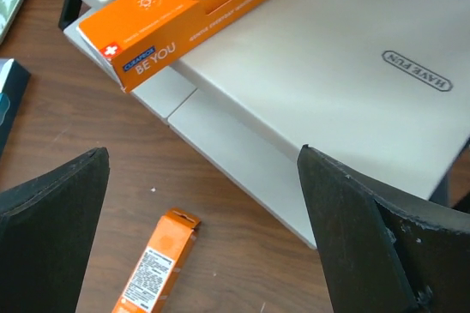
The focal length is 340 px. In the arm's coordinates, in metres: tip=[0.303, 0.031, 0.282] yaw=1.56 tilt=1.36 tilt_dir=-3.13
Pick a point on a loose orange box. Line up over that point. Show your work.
Loose orange box: pixel (152, 266)
Spot straight below the gripper: (233, 235)
Error right in the image ~ -0.085 m
Error up in the image ~ -0.034 m
Image right, in the arm's axes = (cos(yaw), sin(yaw)) = (cos(1.56), sin(1.56)) = (0.011, 1.000)
Image up, in the arm's axes = (-sin(yaw), cos(yaw)) = (-1.000, 0.011)
Move = error right * image right + error up * image up = -0.085 * (0.011, 1.000) + (-0.034) * (-1.000, 0.011) = (0.033, -0.085) m
Target = tip + move = (0.303, 0.031) + (0.033, -0.085) = (0.336, -0.054) m
Length of the move = sqrt(0.033**2 + (-0.085)**2) = 0.091 m
Lined up already (within 0.02 m)? 0.091 >= 0.02, so no
